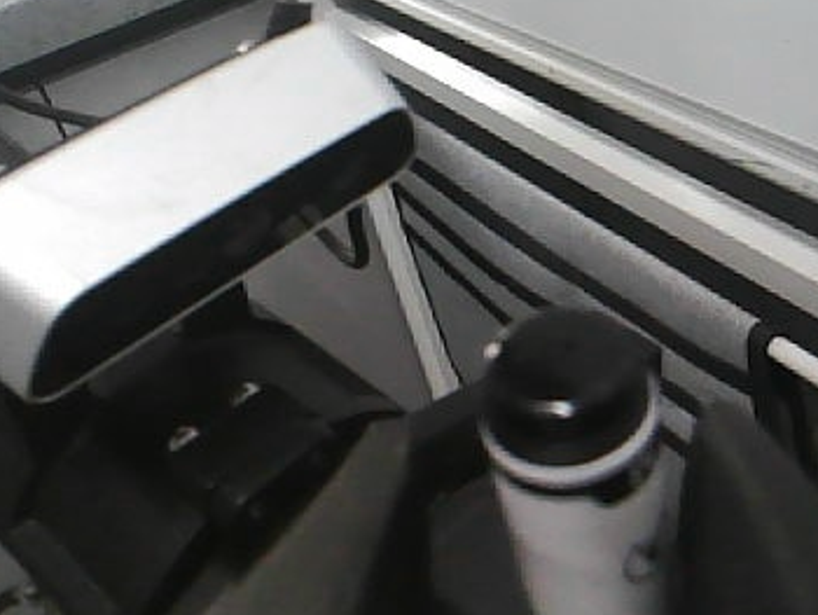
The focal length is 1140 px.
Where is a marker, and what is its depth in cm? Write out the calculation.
Pixel: (571, 424)
Edge pixels: (516, 551), (669, 534)
Span in the image = √((669 - 516)² + (551 - 534)²) = 154 px
Real span ≈ 1.3 cm
Depth = focal length × real span / span in the image = 1140 × 1.3 / 154 = 9.6 cm
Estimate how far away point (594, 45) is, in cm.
49.5
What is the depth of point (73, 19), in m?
0.760
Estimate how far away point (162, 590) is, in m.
0.178
